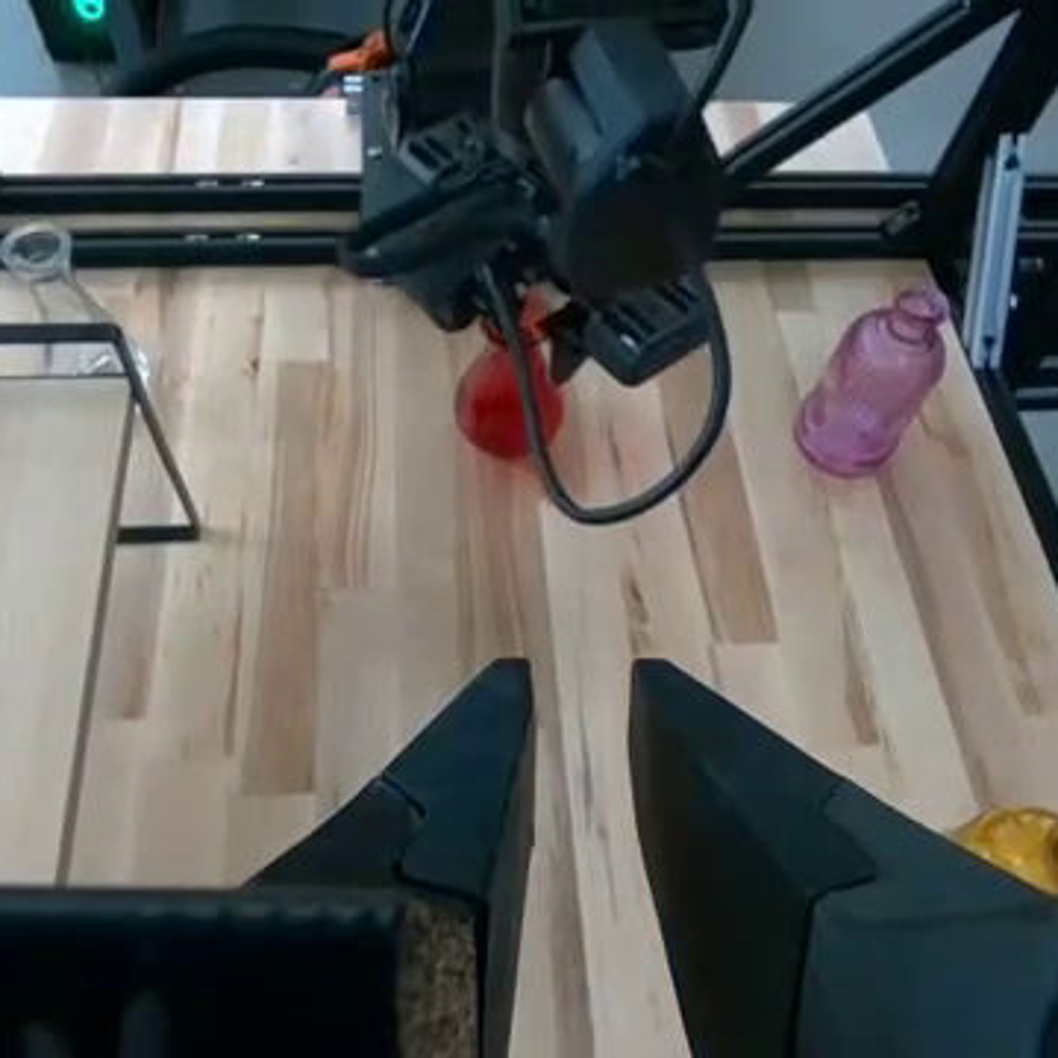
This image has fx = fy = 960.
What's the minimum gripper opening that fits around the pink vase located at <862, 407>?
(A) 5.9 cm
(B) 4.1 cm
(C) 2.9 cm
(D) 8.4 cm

(A) 5.9 cm

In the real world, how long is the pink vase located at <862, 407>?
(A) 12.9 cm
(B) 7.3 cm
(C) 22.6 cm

(A) 12.9 cm

